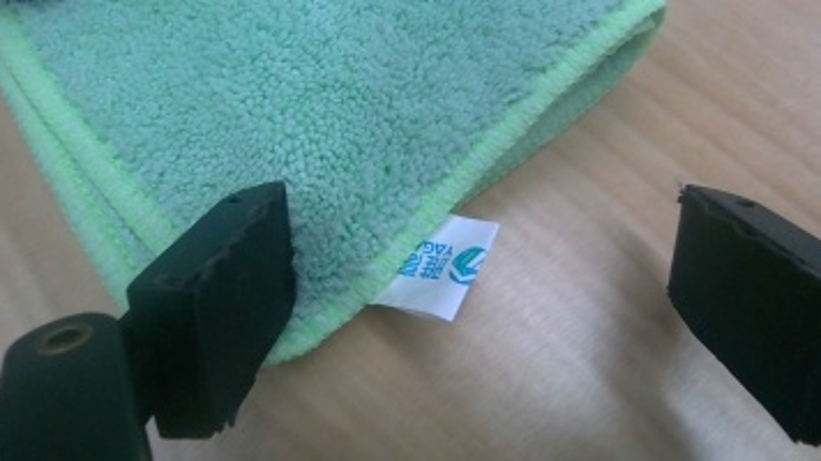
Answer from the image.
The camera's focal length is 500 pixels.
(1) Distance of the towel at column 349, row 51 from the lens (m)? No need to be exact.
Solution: 0.10 metres.
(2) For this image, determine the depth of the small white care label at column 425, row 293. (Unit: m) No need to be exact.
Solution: 0.09 metres.
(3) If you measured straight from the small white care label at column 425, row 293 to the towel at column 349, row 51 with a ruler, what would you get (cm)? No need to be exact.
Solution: 5 centimetres.
